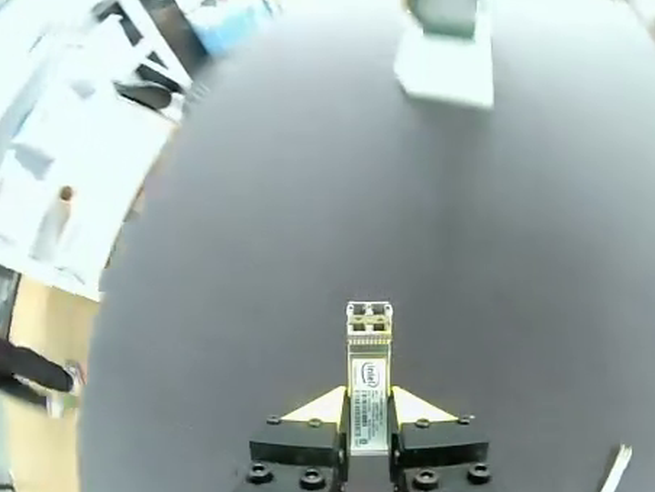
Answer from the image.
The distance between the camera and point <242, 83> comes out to 12 in.
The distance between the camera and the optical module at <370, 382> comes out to 4 in.
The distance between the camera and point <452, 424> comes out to 3 in.
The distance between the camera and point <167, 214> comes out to 10 in.
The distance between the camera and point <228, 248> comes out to 8 in.
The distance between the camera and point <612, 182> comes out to 6 in.
